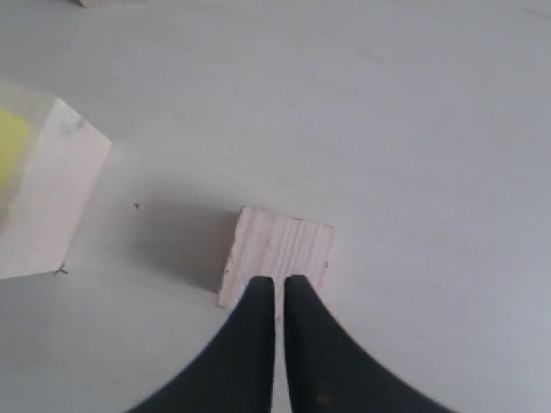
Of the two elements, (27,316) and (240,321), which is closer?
(240,321)

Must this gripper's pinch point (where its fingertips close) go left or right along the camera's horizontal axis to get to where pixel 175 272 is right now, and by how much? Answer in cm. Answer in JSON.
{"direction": "left", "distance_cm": 6.0}

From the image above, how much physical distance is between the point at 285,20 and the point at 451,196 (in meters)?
0.156

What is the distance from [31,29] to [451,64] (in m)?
0.267

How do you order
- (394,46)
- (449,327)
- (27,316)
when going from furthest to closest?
(394,46) → (449,327) → (27,316)

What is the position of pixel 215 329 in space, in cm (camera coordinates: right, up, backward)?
(-3.4, -8.1, -24.8)

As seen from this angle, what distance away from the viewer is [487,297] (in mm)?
265

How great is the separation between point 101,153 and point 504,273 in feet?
0.837

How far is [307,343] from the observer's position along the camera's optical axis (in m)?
0.084

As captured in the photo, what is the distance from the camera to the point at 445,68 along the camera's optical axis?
11.16 inches

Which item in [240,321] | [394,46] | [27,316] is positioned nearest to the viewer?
[240,321]

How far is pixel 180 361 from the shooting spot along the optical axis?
0.799ft

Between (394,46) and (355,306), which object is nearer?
(355,306)

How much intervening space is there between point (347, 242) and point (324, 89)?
0.322 ft

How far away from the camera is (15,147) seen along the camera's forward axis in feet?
0.558

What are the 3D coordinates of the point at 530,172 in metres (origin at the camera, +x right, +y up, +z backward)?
(0.167, 0.011, -0.279)

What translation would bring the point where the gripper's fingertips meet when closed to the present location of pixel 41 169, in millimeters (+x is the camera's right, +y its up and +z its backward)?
(-102, 42, -64)

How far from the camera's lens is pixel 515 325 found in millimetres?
265

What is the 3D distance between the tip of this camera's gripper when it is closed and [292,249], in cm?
9.1

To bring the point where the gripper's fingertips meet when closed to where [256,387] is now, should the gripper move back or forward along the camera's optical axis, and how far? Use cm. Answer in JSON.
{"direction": "back", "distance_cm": 4.1}

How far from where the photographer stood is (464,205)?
0.891ft

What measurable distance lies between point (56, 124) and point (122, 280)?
102mm

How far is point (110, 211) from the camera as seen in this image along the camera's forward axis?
0.251 metres

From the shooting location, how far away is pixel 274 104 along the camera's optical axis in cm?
26.9

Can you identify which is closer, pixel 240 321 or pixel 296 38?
pixel 240 321

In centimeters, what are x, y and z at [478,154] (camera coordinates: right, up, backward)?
(13.2, 2.3, -27.7)

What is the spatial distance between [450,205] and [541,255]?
0.066 m
